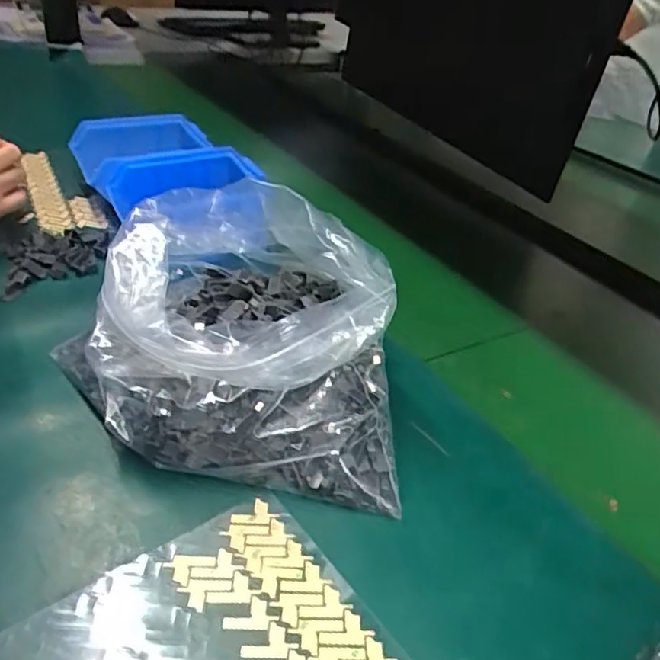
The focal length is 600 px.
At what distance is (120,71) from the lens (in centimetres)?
109.2

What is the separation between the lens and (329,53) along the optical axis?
1382mm

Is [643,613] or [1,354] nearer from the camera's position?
[643,613]

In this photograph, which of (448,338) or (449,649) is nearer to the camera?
(449,649)

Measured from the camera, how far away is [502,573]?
328 millimetres

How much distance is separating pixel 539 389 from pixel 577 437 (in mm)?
54

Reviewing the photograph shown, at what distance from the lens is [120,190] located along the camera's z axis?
23.63 inches

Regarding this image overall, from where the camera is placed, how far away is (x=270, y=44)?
53.91 inches

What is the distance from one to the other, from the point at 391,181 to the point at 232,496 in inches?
22.51

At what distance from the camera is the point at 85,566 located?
31.5 cm

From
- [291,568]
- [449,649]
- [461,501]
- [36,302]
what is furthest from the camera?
[36,302]

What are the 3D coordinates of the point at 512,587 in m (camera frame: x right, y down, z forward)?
(0.098, 0.139, 0.322)

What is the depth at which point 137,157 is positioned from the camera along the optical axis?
60.0 centimetres

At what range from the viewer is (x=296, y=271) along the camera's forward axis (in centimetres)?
46.9

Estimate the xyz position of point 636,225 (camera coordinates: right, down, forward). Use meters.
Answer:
(0.414, -0.142, 0.810)

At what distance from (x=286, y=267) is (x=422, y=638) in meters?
0.278

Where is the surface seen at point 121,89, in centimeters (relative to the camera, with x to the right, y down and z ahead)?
(-37.4, -43.1, 107.5)

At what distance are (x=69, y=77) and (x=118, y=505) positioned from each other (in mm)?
1001

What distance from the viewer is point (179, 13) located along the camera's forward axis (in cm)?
139.5

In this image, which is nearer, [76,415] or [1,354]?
[76,415]

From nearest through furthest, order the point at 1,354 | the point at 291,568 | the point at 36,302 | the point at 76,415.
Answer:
the point at 291,568 → the point at 76,415 → the point at 1,354 → the point at 36,302

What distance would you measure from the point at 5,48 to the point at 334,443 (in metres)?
1.123

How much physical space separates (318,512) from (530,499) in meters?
0.136
